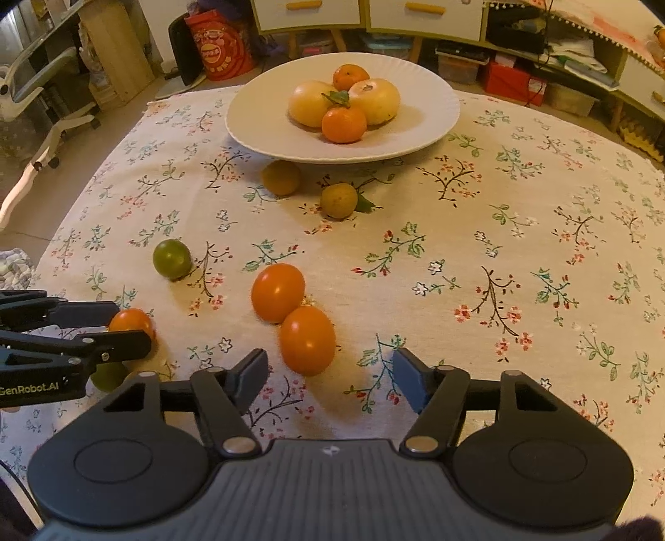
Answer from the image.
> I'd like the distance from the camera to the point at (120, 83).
1099 mm or so.
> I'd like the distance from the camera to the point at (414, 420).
147 mm or so.
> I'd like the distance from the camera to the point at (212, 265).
214 mm or so.
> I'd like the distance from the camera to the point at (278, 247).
215 mm or so.
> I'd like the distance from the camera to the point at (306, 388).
166 mm or so.
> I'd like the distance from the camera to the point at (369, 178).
230 mm or so.
